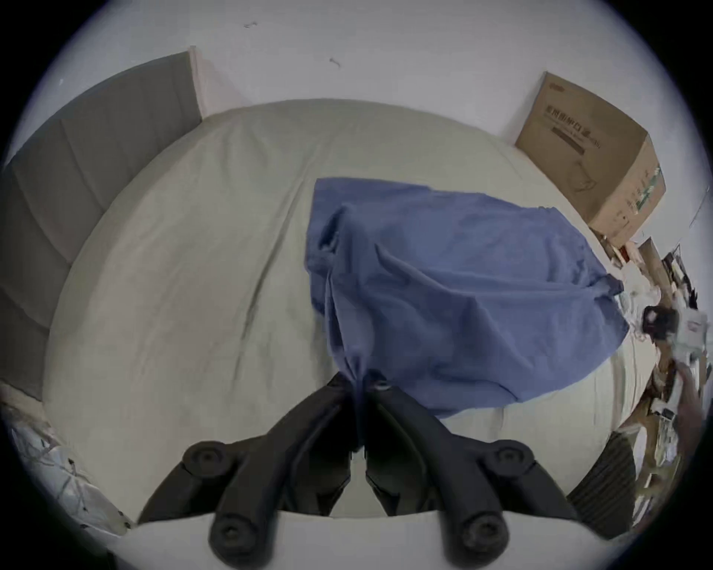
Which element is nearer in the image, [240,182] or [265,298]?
[265,298]

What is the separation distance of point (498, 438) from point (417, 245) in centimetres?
22.6

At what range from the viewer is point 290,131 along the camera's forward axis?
1.295 feet

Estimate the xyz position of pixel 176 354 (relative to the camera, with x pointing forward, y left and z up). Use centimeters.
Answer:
(14.4, 16.9, -6.5)

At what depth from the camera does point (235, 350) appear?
15.7cm

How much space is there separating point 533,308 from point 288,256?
304mm

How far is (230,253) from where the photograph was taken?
206 millimetres

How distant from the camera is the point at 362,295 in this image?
181 mm

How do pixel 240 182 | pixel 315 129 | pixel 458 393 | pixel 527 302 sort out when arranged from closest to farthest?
pixel 458 393, pixel 527 302, pixel 240 182, pixel 315 129

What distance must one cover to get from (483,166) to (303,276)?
1.680 feet

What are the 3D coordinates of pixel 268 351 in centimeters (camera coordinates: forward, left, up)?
(16.1, 7.4, -5.4)

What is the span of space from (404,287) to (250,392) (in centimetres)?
16.1

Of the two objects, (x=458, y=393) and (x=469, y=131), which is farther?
(x=469, y=131)

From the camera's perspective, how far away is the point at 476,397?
16.2 cm

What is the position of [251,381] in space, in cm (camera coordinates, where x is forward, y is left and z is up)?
(14.7, 8.5, -7.7)

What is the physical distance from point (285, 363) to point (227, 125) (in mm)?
717

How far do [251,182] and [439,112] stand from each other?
2.921 ft

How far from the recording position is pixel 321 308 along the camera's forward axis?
0.18 meters

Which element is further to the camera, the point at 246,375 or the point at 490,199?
the point at 490,199

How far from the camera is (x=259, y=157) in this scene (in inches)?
12.57

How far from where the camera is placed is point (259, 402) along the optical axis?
13.9 centimetres

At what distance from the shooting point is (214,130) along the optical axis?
1.421 feet

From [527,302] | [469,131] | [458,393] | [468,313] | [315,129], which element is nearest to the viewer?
[458,393]
